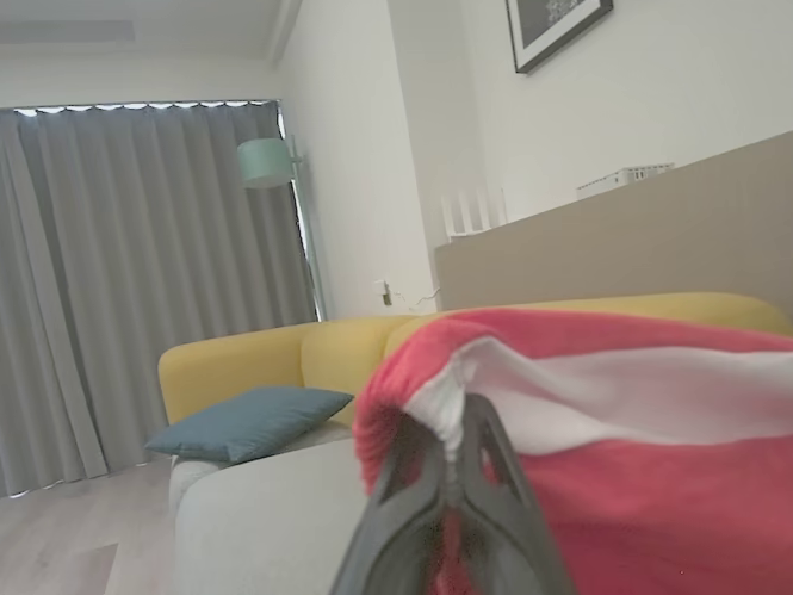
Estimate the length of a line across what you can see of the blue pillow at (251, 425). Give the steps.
True size ≈ 50.8 cm
Endpoints: (178, 455), (335, 392)
Apparent size = √((335 − 178)² + (455 − 392)²) = 169 px
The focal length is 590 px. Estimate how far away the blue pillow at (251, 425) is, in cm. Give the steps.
Distance from the camera = focal length × true size ÷ apparent size = 590 × 50.8 ÷ 169 = 177.3 cm
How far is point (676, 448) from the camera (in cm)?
12.7
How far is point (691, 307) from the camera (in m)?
0.797
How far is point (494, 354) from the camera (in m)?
0.108
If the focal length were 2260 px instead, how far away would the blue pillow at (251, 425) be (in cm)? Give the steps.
Distance from the camera = focal length × true size ÷ apparent size = 2260 × 50.8 ÷ 169 = 679.3 cm
